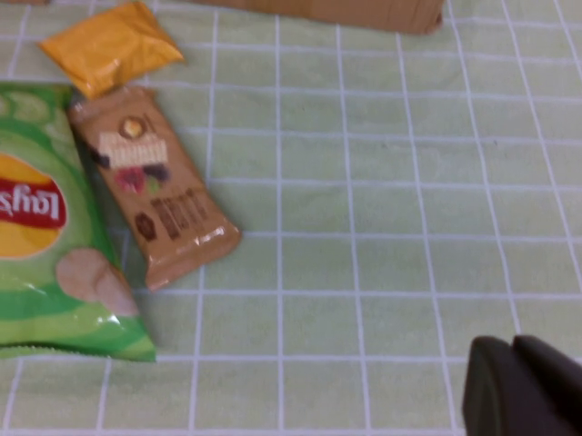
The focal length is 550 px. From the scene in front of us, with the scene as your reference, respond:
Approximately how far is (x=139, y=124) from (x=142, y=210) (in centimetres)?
6.5

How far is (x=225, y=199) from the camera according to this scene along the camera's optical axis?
0.361 m

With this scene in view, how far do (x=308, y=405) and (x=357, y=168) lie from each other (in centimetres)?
16.3

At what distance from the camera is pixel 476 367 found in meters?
0.110

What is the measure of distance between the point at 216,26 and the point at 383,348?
27.4 centimetres

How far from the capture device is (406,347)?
327mm

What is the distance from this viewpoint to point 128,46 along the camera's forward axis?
1.263 ft

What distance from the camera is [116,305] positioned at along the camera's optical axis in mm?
290

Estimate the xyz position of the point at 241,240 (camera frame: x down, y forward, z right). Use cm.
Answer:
(0.6, 34.9, -3.0)

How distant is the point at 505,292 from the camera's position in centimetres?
34.9

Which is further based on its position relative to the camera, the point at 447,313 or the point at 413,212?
the point at 413,212

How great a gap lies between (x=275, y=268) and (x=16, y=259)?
0.473ft

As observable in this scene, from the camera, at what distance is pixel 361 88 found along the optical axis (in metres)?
0.415

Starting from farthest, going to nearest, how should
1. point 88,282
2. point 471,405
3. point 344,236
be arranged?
point 344,236 → point 88,282 → point 471,405

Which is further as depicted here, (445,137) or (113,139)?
(445,137)

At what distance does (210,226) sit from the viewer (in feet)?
1.092

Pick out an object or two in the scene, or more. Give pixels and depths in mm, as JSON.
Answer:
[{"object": "yellow packet", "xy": [110, 46], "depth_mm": 383}, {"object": "brown bar", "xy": [150, 186], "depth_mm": 342}]

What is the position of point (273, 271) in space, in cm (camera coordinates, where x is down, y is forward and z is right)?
(2.5, 34.1, -1.0)
